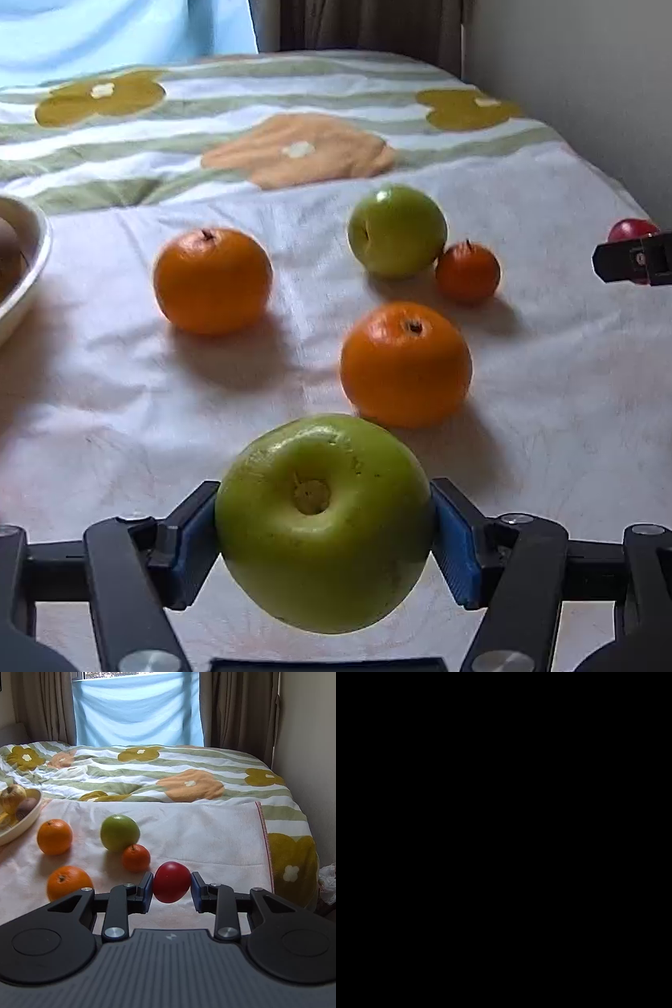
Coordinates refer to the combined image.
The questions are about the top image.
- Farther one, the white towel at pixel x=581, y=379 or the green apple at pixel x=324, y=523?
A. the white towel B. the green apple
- A
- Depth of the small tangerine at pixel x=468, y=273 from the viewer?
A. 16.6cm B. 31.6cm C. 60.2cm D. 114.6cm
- B
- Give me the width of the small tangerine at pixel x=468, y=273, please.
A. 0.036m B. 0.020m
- A
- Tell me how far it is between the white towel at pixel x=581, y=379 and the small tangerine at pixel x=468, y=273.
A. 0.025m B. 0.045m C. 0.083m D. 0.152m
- C
